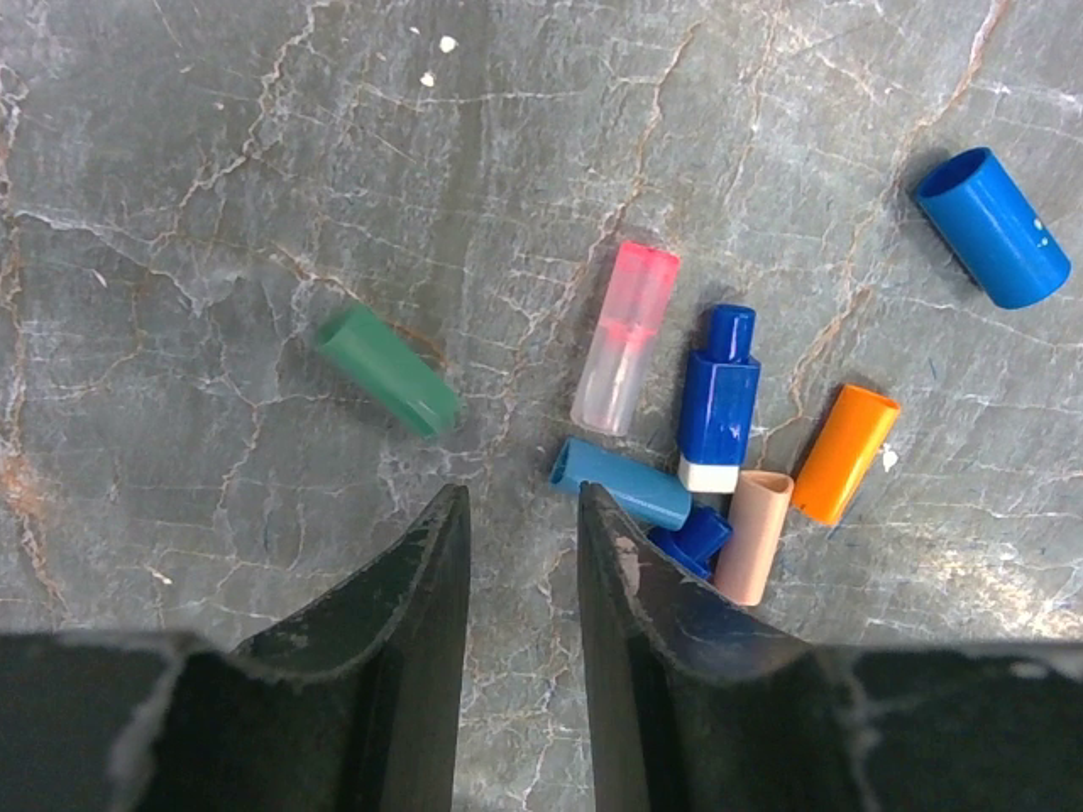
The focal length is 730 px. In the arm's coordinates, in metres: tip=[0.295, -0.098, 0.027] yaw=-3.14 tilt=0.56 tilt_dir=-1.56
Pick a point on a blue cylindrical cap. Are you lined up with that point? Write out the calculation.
Blue cylindrical cap: pixel (972, 202)
Going straight down, the gripper lands at: (524, 464)
Error right in the image: about 0.086 m
Error up in the image: about 0.058 m
Image right, in the arm's axes = (cos(yaw), sin(yaw)) = (cos(-3.14), sin(-3.14)) = (-1.000, -0.002)
Image up, in the arm's axes = (-sin(yaw), cos(yaw)) = (0.002, -1.000)
Move = error right * image right + error up * image up = 0.086 * (-1.000, -0.002) + 0.058 * (0.002, -1.000) = (-0.086, -0.058) m
Goal = tip + move = (0.295, -0.098) + (-0.086, -0.058) = (0.209, -0.156) m
Length of the move = sqrt((-0.086)^2 + (-0.058)^2) = 0.104 m
Lined up (within 0.02 m)? 0.104 >= 0.02, so no
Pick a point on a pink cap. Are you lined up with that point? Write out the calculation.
Pink cap: pixel (643, 274)
Going straight down, the gripper lands at: (524, 464)
Error right in the image: about 0.024 m
Error up in the image: about 0.044 m
Image right, in the arm's axes = (cos(yaw), sin(yaw)) = (cos(-3.14), sin(-3.14)) = (-1.000, -0.002)
Image up, in the arm's axes = (-sin(yaw), cos(yaw)) = (0.002, -1.000)
Move = error right * image right + error up * image up = 0.024 * (-1.000, -0.002) + 0.044 * (0.002, -1.000) = (-0.024, -0.044) m
Goal = tip + move = (0.295, -0.098) + (-0.024, -0.044) = (0.271, -0.142) m
Length of the move = sqrt((-0.024)^2 + (-0.044)^2) = 0.050 m
Lined up (within 0.02 m)? 0.050 >= 0.02, so no
